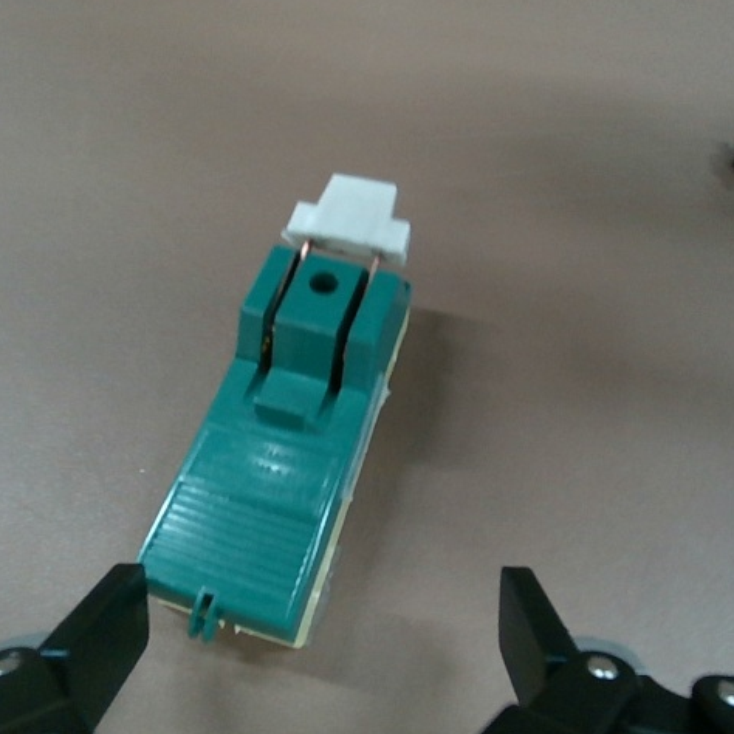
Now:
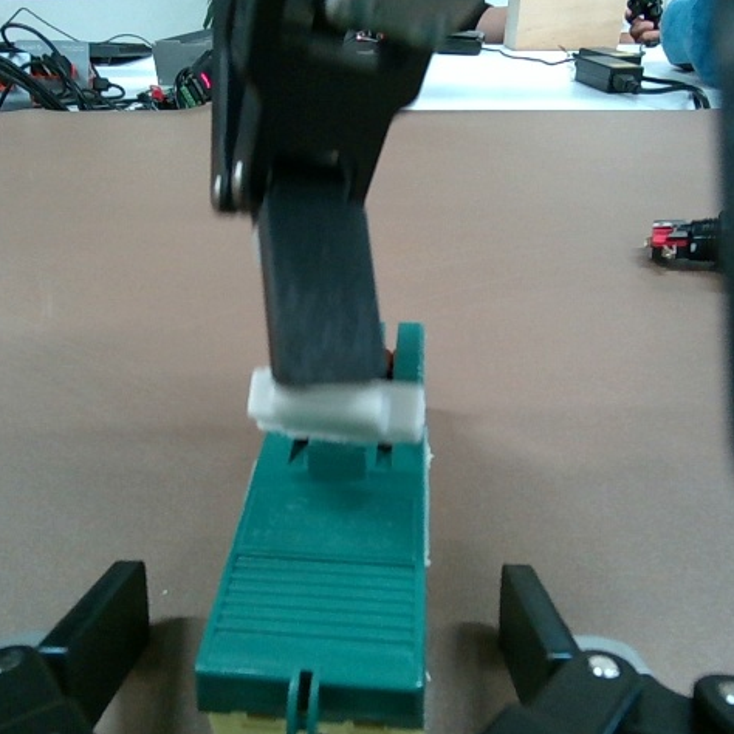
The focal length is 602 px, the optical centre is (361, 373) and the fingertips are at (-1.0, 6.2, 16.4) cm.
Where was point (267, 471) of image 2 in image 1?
[223, 404]
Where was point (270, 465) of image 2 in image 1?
[227, 398]
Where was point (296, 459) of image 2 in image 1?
[252, 393]
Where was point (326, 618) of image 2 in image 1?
[233, 554]
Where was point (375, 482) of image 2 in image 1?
[309, 432]
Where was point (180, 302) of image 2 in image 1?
[209, 150]
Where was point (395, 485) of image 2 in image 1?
[327, 436]
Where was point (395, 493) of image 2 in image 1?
[323, 445]
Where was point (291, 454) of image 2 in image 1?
[249, 387]
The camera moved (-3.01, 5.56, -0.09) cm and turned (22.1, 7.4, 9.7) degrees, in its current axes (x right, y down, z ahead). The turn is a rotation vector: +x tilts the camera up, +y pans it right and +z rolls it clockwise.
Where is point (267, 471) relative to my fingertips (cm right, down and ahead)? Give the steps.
Match in image 1: (223, 404)
Lens distortion: small
Without the rotation = (223, 404) rotated by (-22.1, -7.4, -9.7) degrees = (147, 696)
Shift in y = 696 - 471 = 225 px
Pixels from centre = 696 - 373 = 323 px
Depth = (focal length × move down - pixels from centre × move ahead) / shift = (602 × 5.56 - 323 × (-0.09)) / 225 = (3347.12 - (-29.07)) / 225 = 3376.19 / 225 = 15.0 cm
Right of the camera = (x - centre x) × depth / focal length = (267 - 361) × 15.0 / 602 = -2.3 cm
Down from the camera = (y - centre y) × depth / focal length = (471 - 373) × 15.0 / 602 = 2.4 cm
From the fingertips = (right, down, depth) - fingertips = (-2.3, 2.4, 15.0) - (-1.0, 6.2, 16.4) = (-1.3, -3.8, -1.4) cm
Would closing now pinch that exact spot? no
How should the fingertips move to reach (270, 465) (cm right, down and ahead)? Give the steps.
Match in image 1: (227, 398)
Lens distortion: small
Without the rotation = (227, 398) rotated by (-22.1, -7.4, -9.7) degrees = (151, 687)
Shift in y = 687 - 465 = 222 px
Pixels from centre = 687 - 373 = 314 px
Depth = (focal length × move down - pixels from centre × move ahead) / shift = (602 × 5.56 - 314 × (-0.09)) / 222 = (3347.12 - (-28.26)) / 222 = 3375.38 / 222 = 15.2 cm
Right of the camera = (x - centre x) × depth / focal length = (270 - 361) × 15.2 / 602 = -2.3 cm
Down from the camera = (y - centre y) × depth / focal length = (465 - 373) × 15.2 / 602 = 2.3 cm
From the fingertips = (right, down, depth) - fingertips = (-2.3, 2.3, 15.2) - (-1.0, 6.2, 16.4) = (-1.3, -3.9, -1.2) cm
Would closing now pinch that exact spot? no
